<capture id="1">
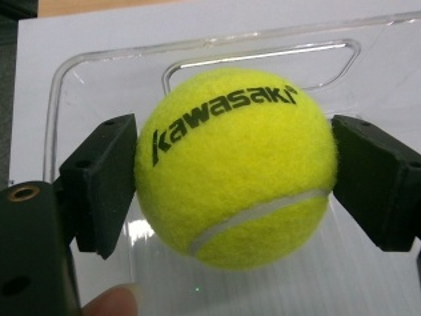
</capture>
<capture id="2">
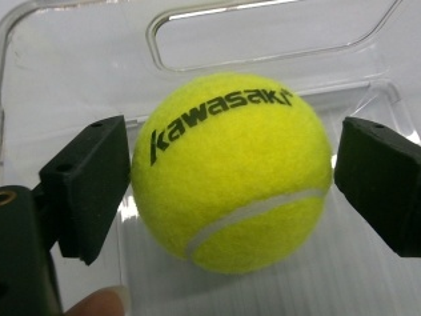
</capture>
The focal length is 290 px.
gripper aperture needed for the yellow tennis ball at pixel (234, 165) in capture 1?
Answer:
The yellow tennis ball at pixel (234, 165) in capture 1: about 5.2 cm.
